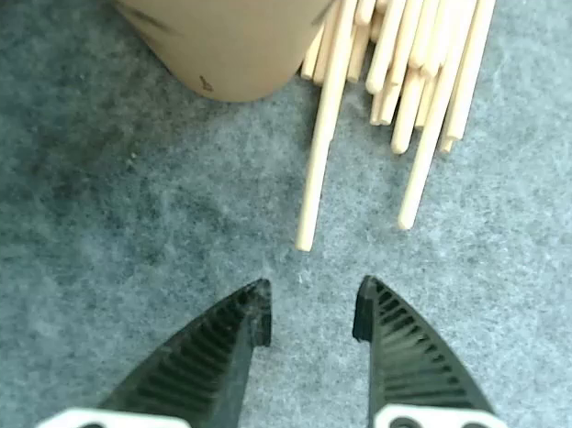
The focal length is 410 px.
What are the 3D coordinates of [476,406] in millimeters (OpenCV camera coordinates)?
(37, 37, 79)

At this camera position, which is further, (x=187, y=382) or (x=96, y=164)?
(x=96, y=164)

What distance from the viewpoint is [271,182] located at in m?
0.14

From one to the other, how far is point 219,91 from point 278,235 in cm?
4.9

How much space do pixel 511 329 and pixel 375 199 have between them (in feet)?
0.23

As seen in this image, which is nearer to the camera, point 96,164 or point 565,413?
point 96,164

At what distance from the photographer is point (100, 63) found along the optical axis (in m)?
0.13

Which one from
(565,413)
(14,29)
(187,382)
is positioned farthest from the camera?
(565,413)

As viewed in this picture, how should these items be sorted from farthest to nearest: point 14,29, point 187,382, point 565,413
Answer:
point 565,413 > point 14,29 > point 187,382

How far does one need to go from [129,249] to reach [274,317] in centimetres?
5.0

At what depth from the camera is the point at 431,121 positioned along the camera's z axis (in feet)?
0.46

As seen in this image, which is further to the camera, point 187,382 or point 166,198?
point 166,198

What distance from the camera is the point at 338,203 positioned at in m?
0.14

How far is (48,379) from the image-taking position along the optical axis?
12.2cm

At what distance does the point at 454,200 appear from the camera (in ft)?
0.49

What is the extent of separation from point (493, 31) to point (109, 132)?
14.3 centimetres

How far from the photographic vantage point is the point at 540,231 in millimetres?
155

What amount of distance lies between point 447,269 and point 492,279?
0.061 feet

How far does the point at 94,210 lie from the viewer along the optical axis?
12.7 cm

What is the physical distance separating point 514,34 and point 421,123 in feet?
0.19

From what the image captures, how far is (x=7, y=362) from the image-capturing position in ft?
0.39

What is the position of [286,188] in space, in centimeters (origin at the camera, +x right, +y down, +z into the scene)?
(0.0, -0.9, 13.8)

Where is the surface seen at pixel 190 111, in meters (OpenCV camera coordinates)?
(-0.031, -0.033, 0.134)
